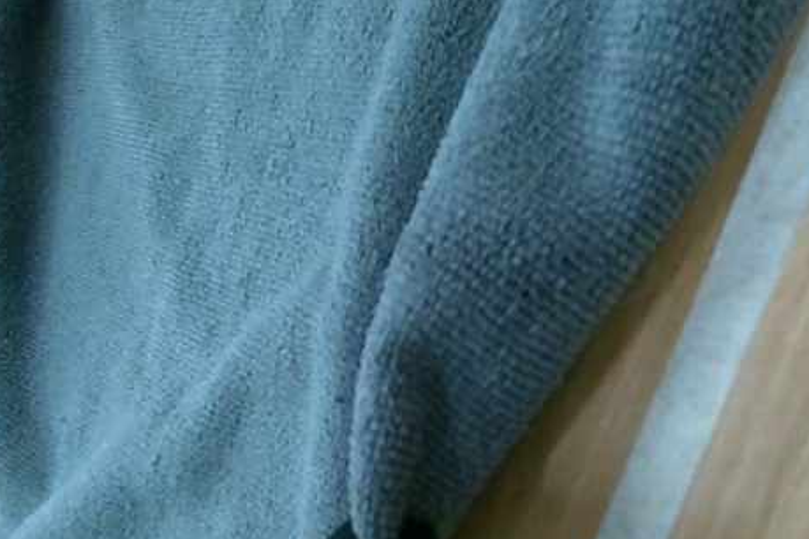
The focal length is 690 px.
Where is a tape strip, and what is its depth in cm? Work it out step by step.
Location: (723, 342)
Edge pixels: (695, 295), (759, 322)
Size in the image = sqrt((759 - 695)^2 + (322 - 295)^2) = 69 px
Real size: about 1.1 cm
Distance from the camera = focal length * real size / size in the image = 690 * 1.1 / 69 = 11.0 cm
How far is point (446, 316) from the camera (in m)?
0.115
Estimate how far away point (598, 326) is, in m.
0.122
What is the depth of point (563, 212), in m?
0.113
